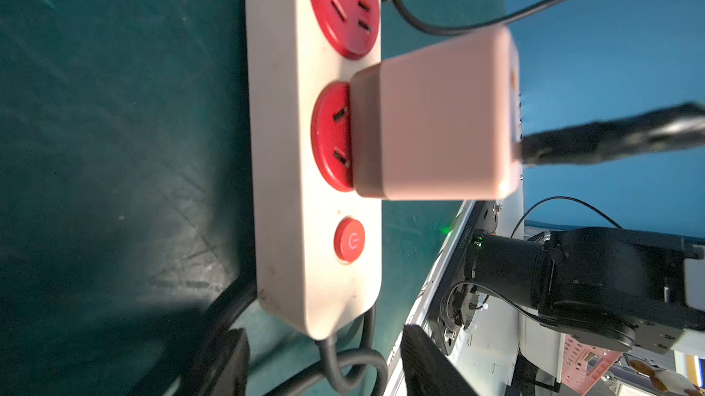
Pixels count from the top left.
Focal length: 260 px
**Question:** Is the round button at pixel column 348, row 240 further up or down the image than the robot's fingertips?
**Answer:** Up.

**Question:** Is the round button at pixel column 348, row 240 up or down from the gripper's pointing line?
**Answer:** Up.

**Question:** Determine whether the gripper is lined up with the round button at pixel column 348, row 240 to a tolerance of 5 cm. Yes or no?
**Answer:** yes

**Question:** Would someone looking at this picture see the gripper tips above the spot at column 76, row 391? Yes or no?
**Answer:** Yes.

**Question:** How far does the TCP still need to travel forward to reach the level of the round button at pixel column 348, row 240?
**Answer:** 0.012 m forward.

